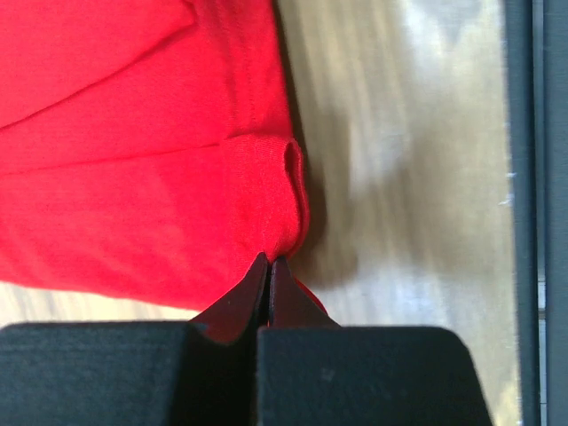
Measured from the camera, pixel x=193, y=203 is 8.1 inches away.
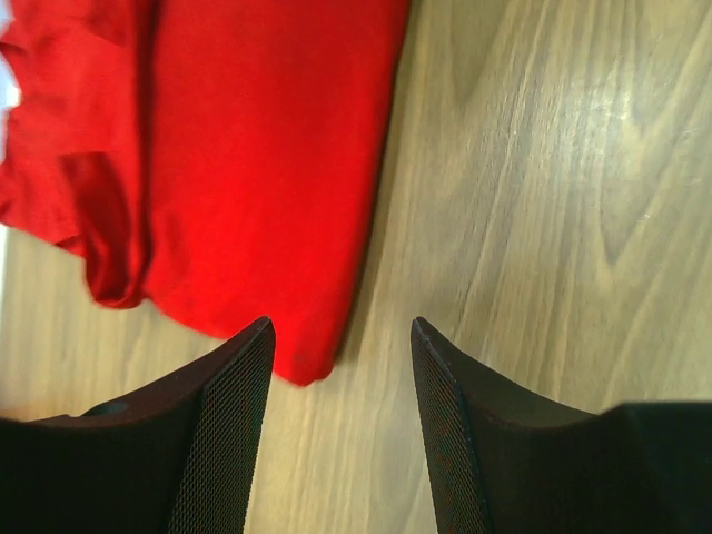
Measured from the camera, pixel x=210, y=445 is 3.3 inches away.
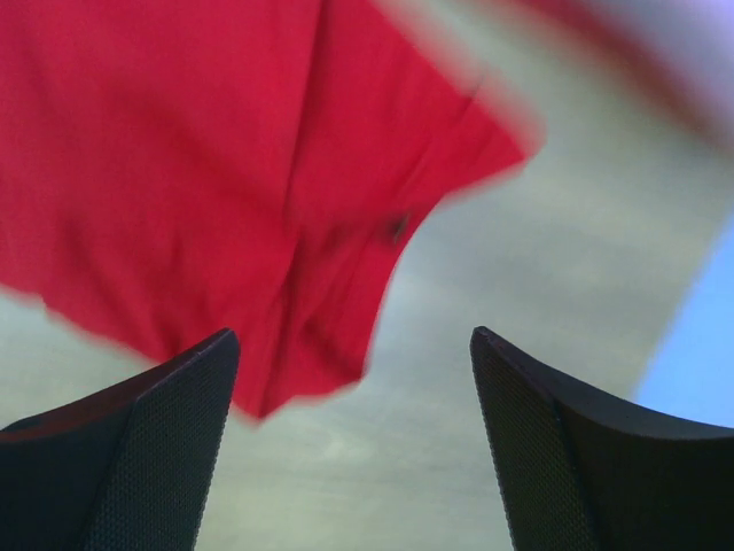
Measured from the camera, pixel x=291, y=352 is 9.6 inches away.
